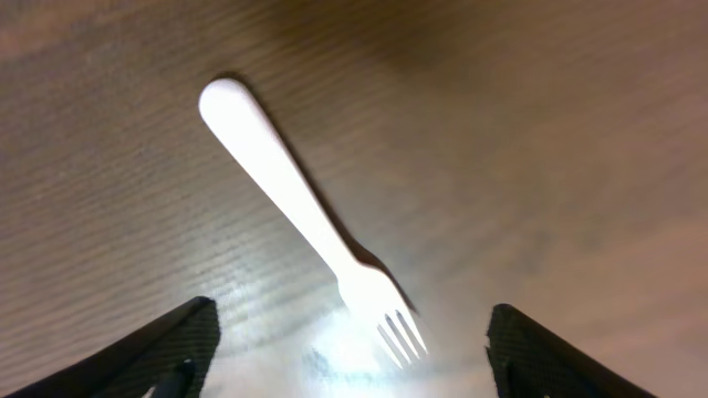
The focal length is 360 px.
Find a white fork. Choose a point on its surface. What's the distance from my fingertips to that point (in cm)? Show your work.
Where the fingertips would meet: pixel (350, 329), depth ≈ 9.5 cm
White fork: pixel (235, 117), depth ≈ 15.8 cm
Forward = object depth - fingertip depth = 15.8 - 9.5 = 6.3 cm
Right of the fingertips ≈ -5.1 cm
Down from the fingertips ≈ -7.0 cm
Total distance = √(forward² + right² + down²) = √(6.3² + (-5.1)² + (-7.0)²) = 10.7 cm
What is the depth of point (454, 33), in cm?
15.7
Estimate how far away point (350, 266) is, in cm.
18.0
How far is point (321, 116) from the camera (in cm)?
16.2
